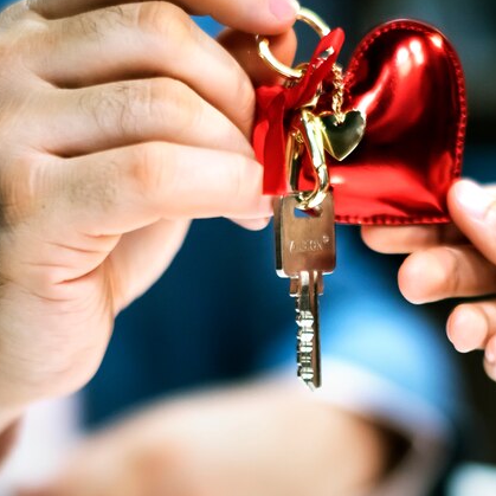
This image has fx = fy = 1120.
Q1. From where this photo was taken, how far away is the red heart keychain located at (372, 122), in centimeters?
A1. About 33.5 centimeters

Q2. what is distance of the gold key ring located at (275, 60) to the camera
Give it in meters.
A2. About 0.338 meters

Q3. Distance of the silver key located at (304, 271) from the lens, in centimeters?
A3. About 32.7 centimeters

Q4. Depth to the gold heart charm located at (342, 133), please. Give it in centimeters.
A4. About 32.6 centimeters

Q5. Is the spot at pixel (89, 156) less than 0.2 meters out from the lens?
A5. Nope

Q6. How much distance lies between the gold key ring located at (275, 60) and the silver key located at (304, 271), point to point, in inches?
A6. About 2.6 inches

